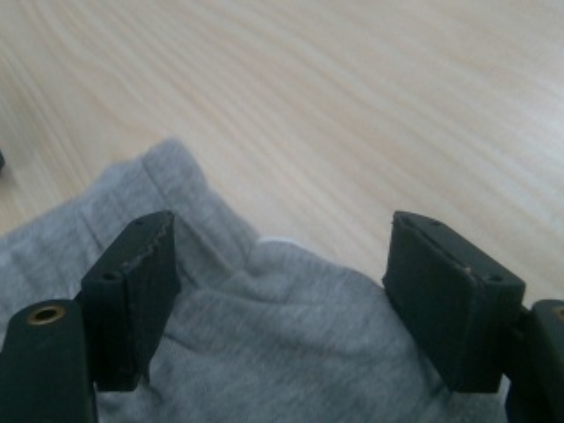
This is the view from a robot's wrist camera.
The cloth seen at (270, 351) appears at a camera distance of 12.3 centimeters.
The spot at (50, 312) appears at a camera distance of 6.3 centimeters.
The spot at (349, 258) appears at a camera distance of 16.1 centimeters.
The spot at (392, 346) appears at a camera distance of 11.3 centimeters.
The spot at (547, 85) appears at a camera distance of 20.0 centimeters.
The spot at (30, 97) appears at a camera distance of 21.7 centimeters.
